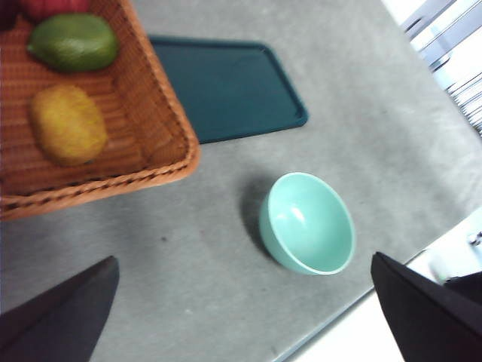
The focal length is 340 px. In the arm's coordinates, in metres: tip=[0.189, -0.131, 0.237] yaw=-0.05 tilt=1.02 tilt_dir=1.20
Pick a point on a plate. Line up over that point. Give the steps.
Plate: at (223, 87)
Spot straight below the gripper: (127, 347)
Offset right in the image ~ 0.065 m
Offset up in the image ~ 0.335 m
Image right, in the arm's axes = (cos(yaw), sin(yaw)) = (cos(-0.05), sin(-0.05)) = (0.999, -0.050)
Image up, in the arm's axes = (-sin(yaw), cos(yaw)) = (0.050, 0.999)
Move = offset right * image right + offset up * image up = 0.065 * (0.999, -0.050) + 0.335 * (0.050, 0.999) = (0.082, 0.331) m
Goal = tip + move = (0.189, -0.131) + (0.082, 0.331) = (0.271, 0.200) m
Distance to move = sqrt(0.082**2 + 0.331**2) = 0.341 m
Lined up before moving (within 0.02 m)? 0.341 >= 0.02, so no
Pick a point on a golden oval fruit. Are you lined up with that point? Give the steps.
Golden oval fruit: at (68, 124)
Spot straight below the gripper: (127, 347)
Offset right in the image ~ -0.091 m
Offset up in the image ~ 0.159 m
Image right, in the arm's axes = (cos(yaw), sin(yaw)) = (cos(-0.05), sin(-0.05)) = (0.999, -0.050)
Image up, in the arm's axes = (-sin(yaw), cos(yaw)) = (0.050, 0.999)
Move = offset right * image right + offset up * image up = -0.091 * (0.999, -0.050) + 0.159 * (0.050, 0.999) = (-0.083, 0.163) m
Goal = tip + move = (0.189, -0.131) + (-0.083, 0.163) = (0.106, 0.032) m
Distance to move = sqrt((-0.083)**2 + 0.163**2) = 0.183 m
Lined up (within 0.02 m)? 0.183 >= 0.02, so no
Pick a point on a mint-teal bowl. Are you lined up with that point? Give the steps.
Mint-teal bowl: at (309, 223)
Spot straight below the gripper: (127, 347)
Offset right in the image ~ 0.197 m
Offset up in the image ~ 0.153 m
Image right, in the arm's axes = (cos(yaw), sin(yaw)) = (cos(-0.05), sin(-0.05)) = (0.999, -0.050)
Image up, in the arm's axes = (-sin(yaw), cos(yaw)) = (0.050, 0.999)
Move = offset right * image right + offset up * image up = 0.197 * (0.999, -0.050) + 0.153 * (0.050, 0.999) = (0.204, 0.143) m
Goal = tip + move = (0.189, -0.131) + (0.204, 0.143) = (0.393, 0.012) m
Distance to move = sqrt(0.204**2 + 0.143**2) = 0.249 m
Lined up (within 0.02 m)? 0.249 >= 0.02, so no
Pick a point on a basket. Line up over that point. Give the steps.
Basket: at (169, 113)
Spot straight below the gripper: (127, 347)
Offset right in the image ~ -0.011 m (as if seen from straight overhead; perspective puts the point's pixel right of the landing spot)
Offset up in the image ~ 0.202 m
Image right, in the arm's axes = (cos(yaw), sin(yaw)) = (cos(-0.05), sin(-0.05)) = (0.999, -0.050)
Image up, in the arm's axes = (-sin(yaw), cos(yaw)) = (0.050, 0.999)
Move = offset right * image right + offset up * image up = -0.011 * (0.999, -0.050) + 0.202 * (0.050, 0.999) = (-0.001, 0.202) m
Goal = tip + move = (0.189, -0.131) + (-0.001, 0.202) = (0.188, 0.071) m
Distance to move = sqrt((-0.001)**2 + 0.202**2) = 0.202 m
Lined up before moving (within 0.02 m)? 0.202 >= 0.02, so no
